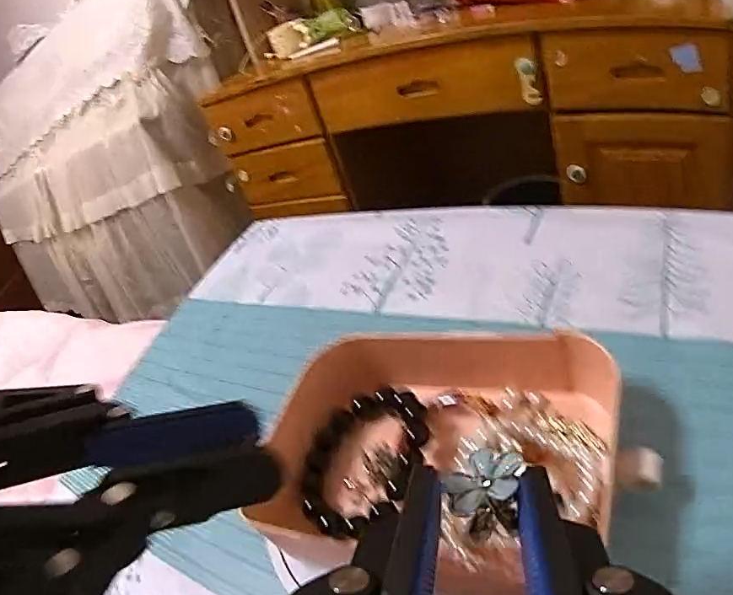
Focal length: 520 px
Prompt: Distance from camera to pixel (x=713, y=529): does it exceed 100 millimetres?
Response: Yes

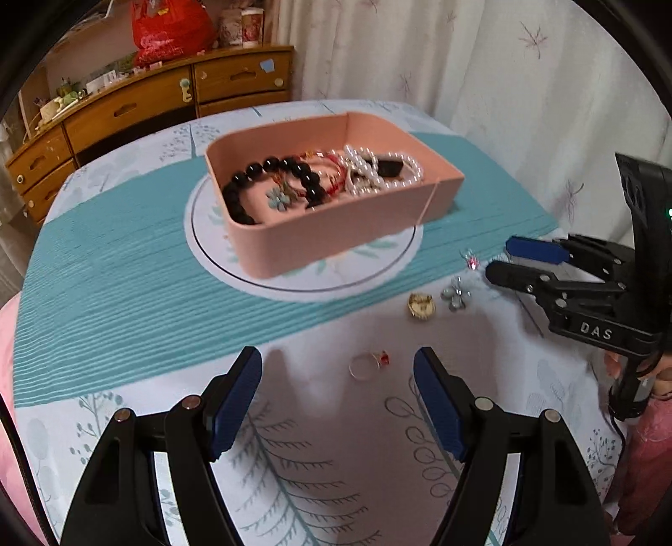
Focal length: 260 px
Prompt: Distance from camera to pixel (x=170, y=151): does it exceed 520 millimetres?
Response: No

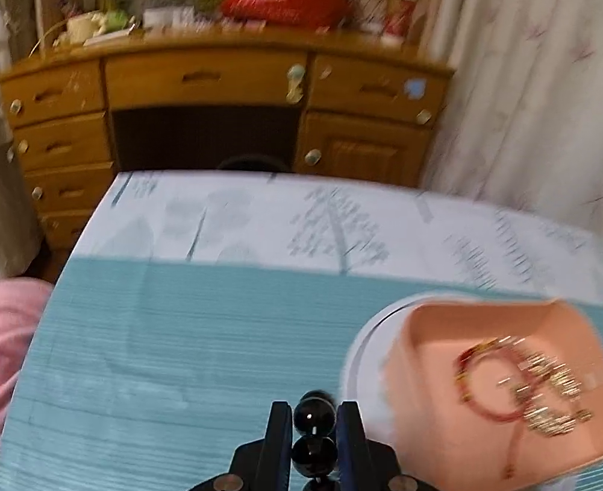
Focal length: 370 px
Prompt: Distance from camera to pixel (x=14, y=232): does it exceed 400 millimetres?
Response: Yes

